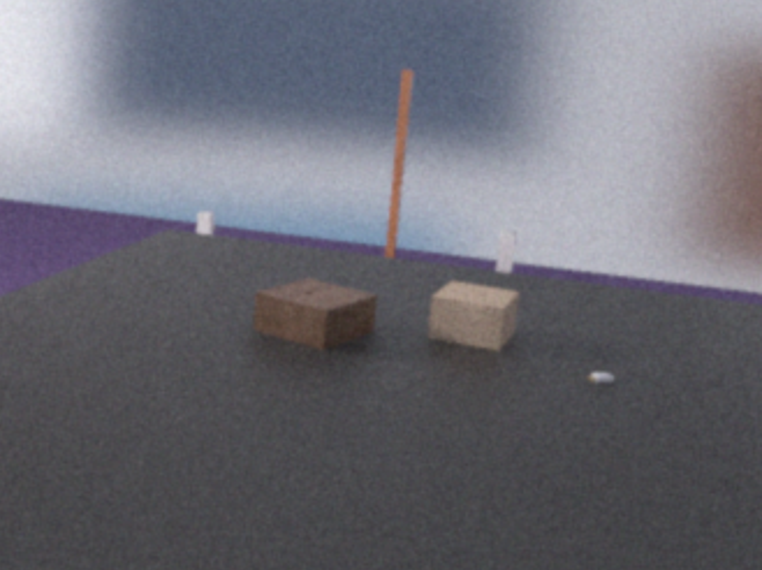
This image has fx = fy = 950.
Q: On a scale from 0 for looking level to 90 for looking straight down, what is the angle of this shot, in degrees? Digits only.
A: 13
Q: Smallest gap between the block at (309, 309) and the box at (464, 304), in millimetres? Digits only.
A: 65
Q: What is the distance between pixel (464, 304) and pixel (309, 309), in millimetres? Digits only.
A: 187
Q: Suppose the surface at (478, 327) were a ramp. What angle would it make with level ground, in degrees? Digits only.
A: 90
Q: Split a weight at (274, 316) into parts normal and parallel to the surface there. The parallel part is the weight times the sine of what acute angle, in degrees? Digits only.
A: 90
